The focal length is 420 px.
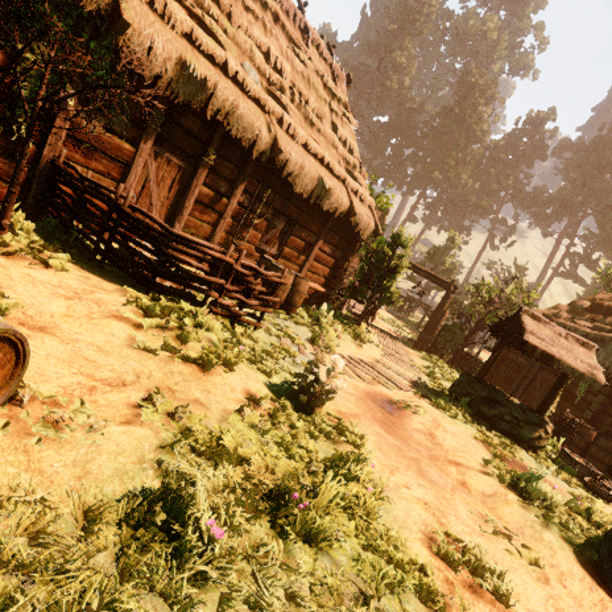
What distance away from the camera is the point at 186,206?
369 inches

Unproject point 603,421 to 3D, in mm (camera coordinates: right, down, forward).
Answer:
(11061, 4367, 15645)

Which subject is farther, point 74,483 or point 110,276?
point 110,276

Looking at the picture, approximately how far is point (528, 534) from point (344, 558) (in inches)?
141

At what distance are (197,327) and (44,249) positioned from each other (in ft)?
7.51

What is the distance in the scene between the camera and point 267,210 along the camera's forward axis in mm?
11246

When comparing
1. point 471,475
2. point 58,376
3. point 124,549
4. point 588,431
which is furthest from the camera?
point 588,431

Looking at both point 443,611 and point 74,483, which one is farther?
point 443,611

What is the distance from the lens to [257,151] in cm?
974

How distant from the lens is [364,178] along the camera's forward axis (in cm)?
1555

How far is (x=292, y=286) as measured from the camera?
10.6m

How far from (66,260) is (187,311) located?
6.30ft

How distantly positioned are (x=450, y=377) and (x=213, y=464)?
1406cm

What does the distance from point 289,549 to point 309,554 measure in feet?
0.42

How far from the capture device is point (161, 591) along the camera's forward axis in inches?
69.5

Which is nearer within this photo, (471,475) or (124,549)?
(124,549)

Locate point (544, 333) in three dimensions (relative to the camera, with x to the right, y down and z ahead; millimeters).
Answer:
(5682, 700, 10239)

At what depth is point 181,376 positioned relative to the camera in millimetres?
4279

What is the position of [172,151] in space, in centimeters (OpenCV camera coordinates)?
(-270, -306, 879)

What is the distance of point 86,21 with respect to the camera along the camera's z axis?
6676mm

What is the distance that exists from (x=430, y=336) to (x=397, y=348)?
3.73 meters

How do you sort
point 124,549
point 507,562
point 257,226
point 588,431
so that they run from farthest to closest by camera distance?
point 588,431 > point 257,226 > point 507,562 > point 124,549

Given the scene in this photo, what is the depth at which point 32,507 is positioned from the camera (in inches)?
74.7
